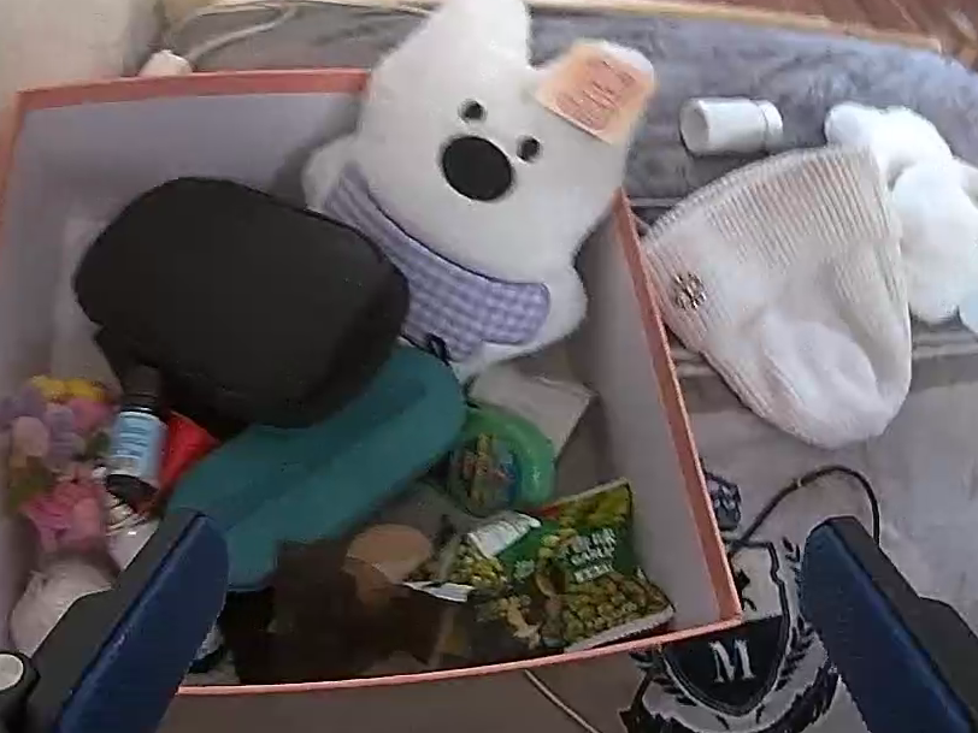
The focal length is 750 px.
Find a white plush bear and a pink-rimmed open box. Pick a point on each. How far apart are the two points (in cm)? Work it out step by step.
White plush bear: at (471, 179), depth ~ 35.5 cm
Pink-rimmed open box: at (647, 329), depth ~ 35.2 cm
Offset in the image plane ~ 11.0 cm
Depth offset = 35.5 - 35.2 = 0.3 cm
Distance = sqrt(offset in the image plane**2 + depth offset**2) = sqrt(11.0**2 + 0.3**2) = 11.0 cm
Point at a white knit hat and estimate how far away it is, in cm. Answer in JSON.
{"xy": [794, 288], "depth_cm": 48.1}
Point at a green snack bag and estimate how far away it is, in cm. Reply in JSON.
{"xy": [566, 563], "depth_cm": 34.3}
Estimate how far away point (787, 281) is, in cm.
48.1
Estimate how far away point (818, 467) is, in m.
0.46
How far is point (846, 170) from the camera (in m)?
0.49
